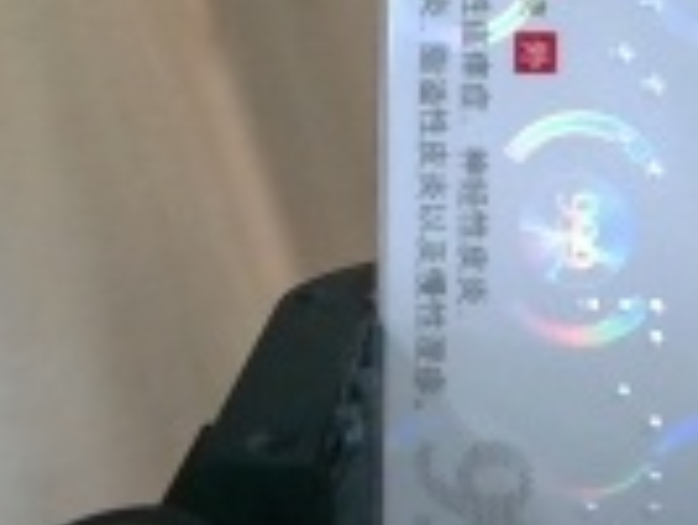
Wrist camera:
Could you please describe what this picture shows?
A close-up, slightly blurry view shows a shiny silvery package with sideways Chinese text and holographic designs, beside a dark gripper part against a beige background.
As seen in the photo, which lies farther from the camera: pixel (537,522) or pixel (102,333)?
Pixel (102,333)
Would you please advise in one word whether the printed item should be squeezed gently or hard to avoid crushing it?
Gently
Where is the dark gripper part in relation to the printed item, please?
Next to it, on the left
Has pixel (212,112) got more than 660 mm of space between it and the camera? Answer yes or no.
No
